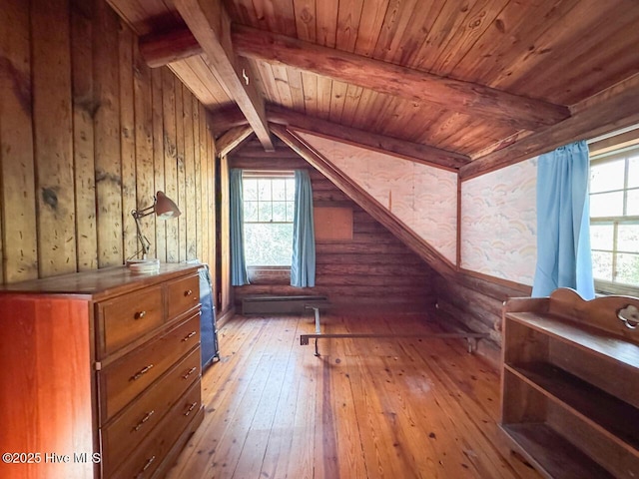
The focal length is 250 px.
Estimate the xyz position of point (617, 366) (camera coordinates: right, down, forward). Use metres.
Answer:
(1.45, 0.62, 1.23)

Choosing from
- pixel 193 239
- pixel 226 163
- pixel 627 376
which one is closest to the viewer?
pixel 627 376

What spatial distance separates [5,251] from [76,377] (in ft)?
1.95

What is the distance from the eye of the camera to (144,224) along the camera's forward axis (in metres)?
1.84

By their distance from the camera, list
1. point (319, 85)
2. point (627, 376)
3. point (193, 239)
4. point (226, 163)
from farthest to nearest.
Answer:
1. point (226, 163)
2. point (193, 239)
3. point (319, 85)
4. point (627, 376)

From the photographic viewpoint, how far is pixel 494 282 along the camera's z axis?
2.35 m

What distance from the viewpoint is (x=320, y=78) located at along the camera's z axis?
2.04m

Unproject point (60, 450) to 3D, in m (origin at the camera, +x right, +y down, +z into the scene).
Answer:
(-0.88, 0.72, 0.86)

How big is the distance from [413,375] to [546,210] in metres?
1.62

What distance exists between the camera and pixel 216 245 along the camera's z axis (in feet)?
11.3

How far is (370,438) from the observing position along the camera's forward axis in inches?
58.5

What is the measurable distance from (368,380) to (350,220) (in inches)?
94.0

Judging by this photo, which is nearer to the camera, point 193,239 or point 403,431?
point 403,431

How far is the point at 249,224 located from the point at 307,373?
2469 millimetres

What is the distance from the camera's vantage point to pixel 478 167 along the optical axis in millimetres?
2475

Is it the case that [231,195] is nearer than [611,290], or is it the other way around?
[611,290]

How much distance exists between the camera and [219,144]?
3195 millimetres

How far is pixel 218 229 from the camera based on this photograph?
3473 millimetres

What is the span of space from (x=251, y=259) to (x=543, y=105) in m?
3.66

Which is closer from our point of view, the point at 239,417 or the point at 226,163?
the point at 239,417

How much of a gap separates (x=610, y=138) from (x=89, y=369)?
2.72 metres

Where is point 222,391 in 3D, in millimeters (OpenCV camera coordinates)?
(-751, 1175, 1949)

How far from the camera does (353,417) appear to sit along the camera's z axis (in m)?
1.66
